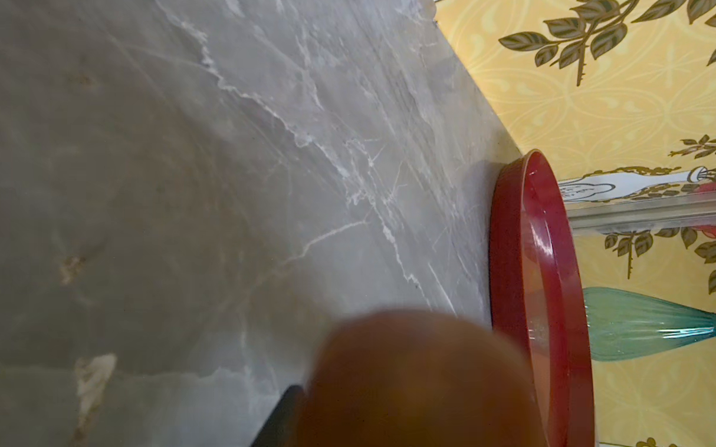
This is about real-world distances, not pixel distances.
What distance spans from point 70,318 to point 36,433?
0.020 meters

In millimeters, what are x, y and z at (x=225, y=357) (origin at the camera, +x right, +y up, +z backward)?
(-37, -34, -116)

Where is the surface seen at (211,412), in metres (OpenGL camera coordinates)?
(-0.038, -0.046, -0.111)

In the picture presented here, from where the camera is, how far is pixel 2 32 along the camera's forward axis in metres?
0.080

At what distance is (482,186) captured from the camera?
1.060 ft

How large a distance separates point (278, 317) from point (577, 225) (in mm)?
783

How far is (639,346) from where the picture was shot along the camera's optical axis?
20.59 inches

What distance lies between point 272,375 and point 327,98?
10.2 cm

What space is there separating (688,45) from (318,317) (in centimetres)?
40.8

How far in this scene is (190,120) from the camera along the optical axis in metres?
0.112

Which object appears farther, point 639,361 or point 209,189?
point 639,361

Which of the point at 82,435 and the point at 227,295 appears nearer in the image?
the point at 82,435

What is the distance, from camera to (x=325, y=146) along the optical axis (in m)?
0.160

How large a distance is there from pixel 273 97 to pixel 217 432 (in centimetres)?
9.9

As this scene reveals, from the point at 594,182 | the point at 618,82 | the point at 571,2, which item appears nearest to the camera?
the point at 571,2

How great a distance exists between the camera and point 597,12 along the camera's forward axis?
0.305m

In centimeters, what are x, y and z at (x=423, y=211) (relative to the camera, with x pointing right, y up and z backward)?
(3.9, 0.8, -22.8)

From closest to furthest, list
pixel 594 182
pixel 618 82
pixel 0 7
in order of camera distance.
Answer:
pixel 0 7 < pixel 618 82 < pixel 594 182

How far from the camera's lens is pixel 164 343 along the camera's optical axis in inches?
4.02

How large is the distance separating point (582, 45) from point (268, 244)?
0.353m

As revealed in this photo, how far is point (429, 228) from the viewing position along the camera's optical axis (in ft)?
0.764

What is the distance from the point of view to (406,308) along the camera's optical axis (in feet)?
0.657

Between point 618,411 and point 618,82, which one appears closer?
point 618,82
